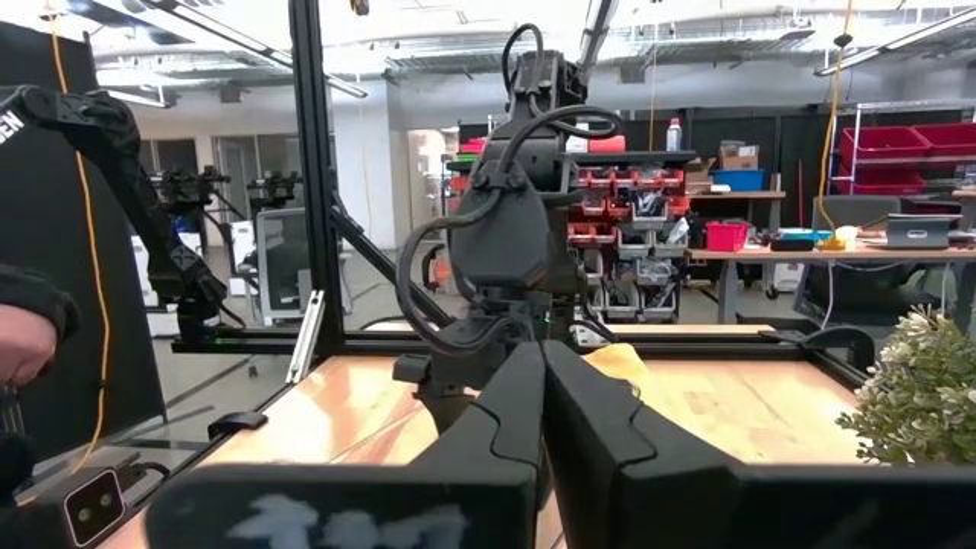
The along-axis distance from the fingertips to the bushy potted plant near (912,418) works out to 5.1 in.
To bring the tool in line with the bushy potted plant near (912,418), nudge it right.
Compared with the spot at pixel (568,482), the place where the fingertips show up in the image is higher.
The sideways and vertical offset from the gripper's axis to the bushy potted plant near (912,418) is 8.8 in right and 4.4 in down.
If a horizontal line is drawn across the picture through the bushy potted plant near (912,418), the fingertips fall above it.
